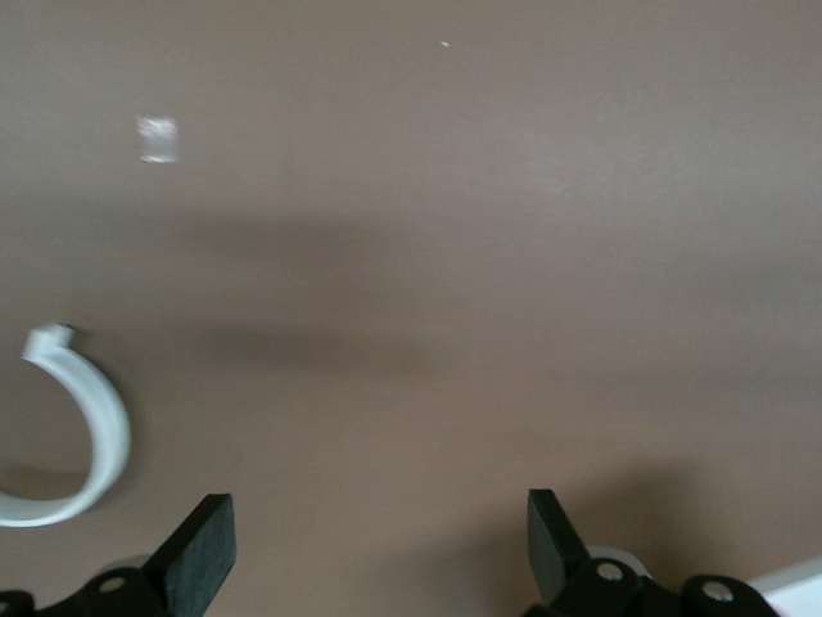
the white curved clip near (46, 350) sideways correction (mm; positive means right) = -275
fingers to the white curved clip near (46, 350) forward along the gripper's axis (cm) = 22.0
